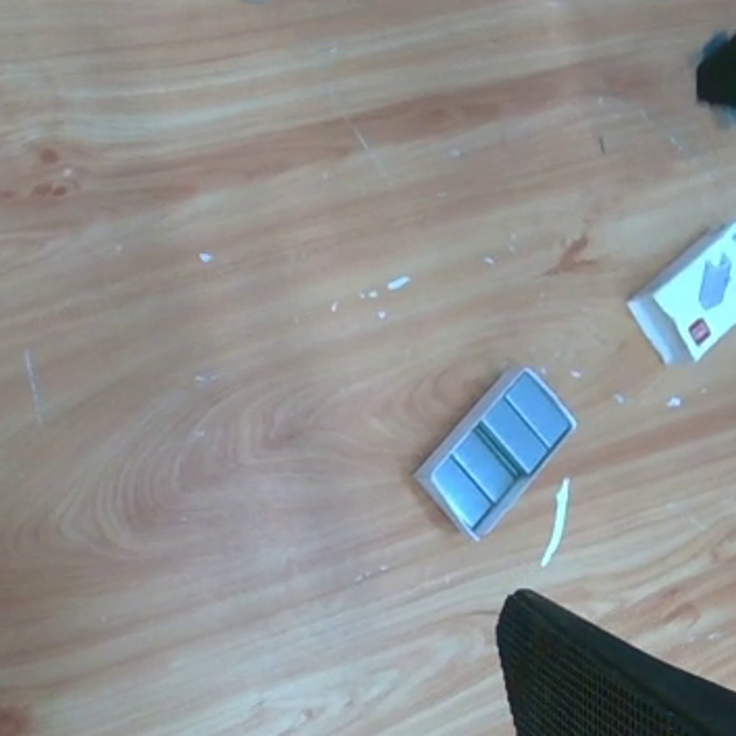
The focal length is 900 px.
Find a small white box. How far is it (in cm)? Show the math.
Pixel: (722, 275)
Opposite edges: (678, 258), (733, 324)
Apparent size = √((733 - 678)² + (324 - 258)²) = 86 px
Real size ≈ 3.3 cm
Depth = focal length · real size / apparent size = 900 · 3.3 / 86 = 34.5 cm
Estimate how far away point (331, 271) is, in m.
0.31
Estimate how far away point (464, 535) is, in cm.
31.9
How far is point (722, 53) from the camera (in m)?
0.26
